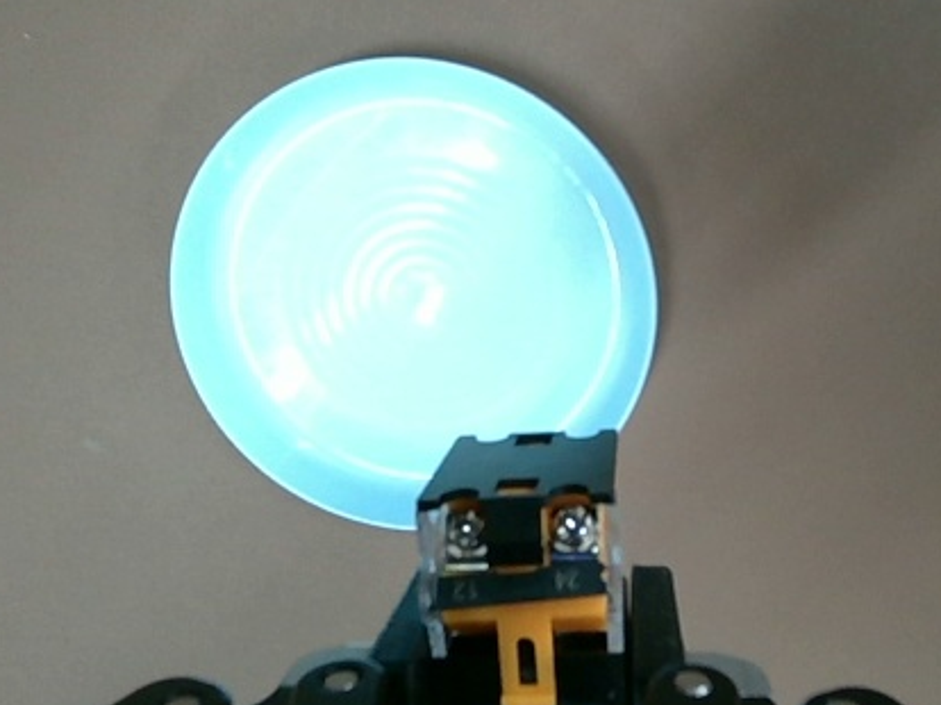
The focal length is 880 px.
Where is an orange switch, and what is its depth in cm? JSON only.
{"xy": [521, 556], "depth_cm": 12.8}
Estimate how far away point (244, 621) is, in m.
0.391
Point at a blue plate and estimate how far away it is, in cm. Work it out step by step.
Location: (417, 299)
Endpoints: (191, 380), (617, 179)
Span in pixels = √((617 - 191)² + (380 - 179)²) = 471 px
True span ≈ 18.4 cm
Distance = focal length · true span / span in pixels = 880 · 18.4 / 471 = 34.4 cm
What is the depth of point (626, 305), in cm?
34.1
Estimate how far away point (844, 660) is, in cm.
39.1
